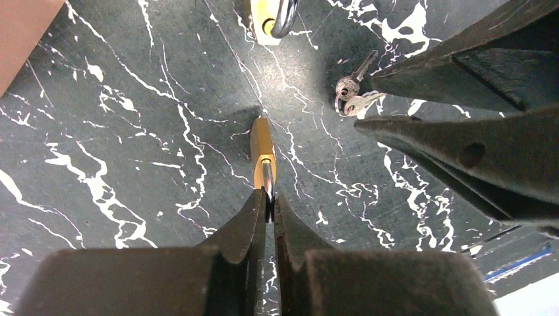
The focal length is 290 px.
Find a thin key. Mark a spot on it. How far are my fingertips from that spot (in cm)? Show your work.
Where the fingertips would meet: at (269, 194), depth ≈ 14.9 cm
Thin key: at (358, 74), depth ≈ 17.6 cm
Ahead = object depth - fingertip depth = 17.6 - 14.9 = 2.7 cm
Right of the fingertips ≈ 5.4 cm
Down from the fingertips ≈ -7.1 cm
Total distance = sqrt(ahead^2 + right^2 + down^2) = sqrt(2.7^2 + 5.4^2 + (-7.1)^2) = 9.3 cm
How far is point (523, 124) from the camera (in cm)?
6.9
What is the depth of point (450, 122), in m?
0.10
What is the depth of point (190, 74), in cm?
16.1
